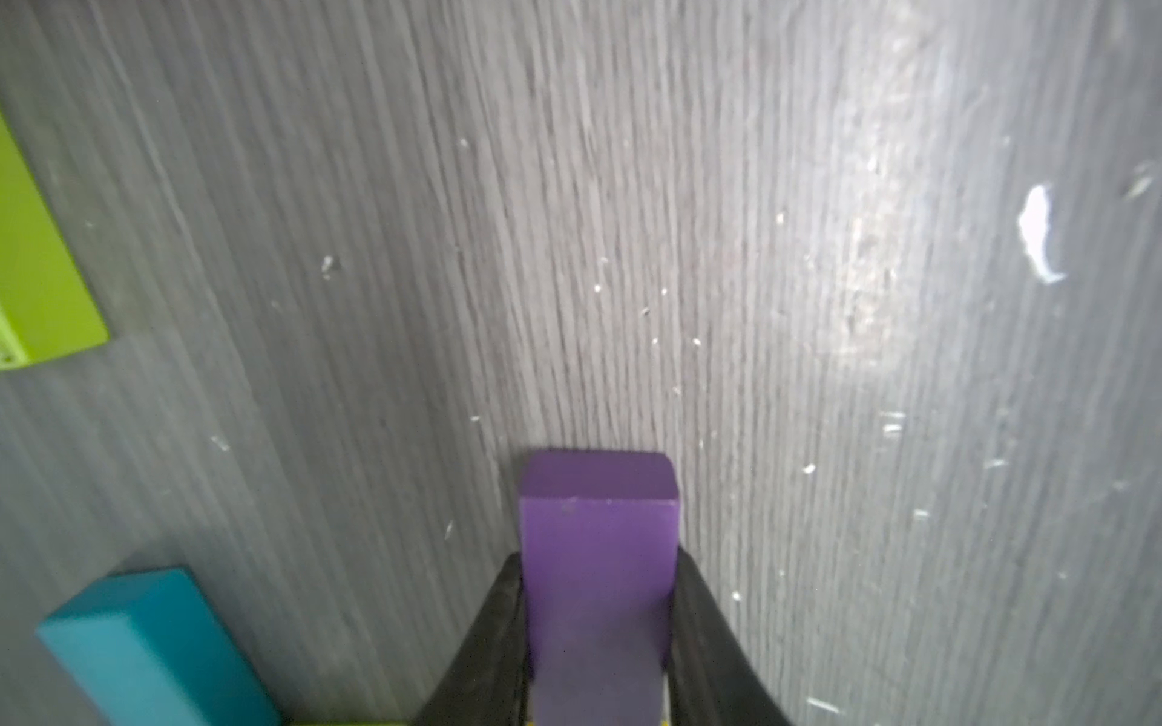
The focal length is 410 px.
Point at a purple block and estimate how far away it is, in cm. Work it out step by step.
Position in the image: (599, 500)
Opposite edges: (525, 588), (673, 588)
Size in the image = 673 - 525 = 148 px
Physical size ≈ 2.9 cm
Depth = focal length × physical size / size in the image = 410 × 2.9 / 148 = 8.0 cm
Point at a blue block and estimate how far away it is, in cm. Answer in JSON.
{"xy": [139, 639], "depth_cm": 9.8}
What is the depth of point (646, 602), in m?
0.080
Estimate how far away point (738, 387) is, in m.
0.079
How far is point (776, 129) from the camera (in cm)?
6.5
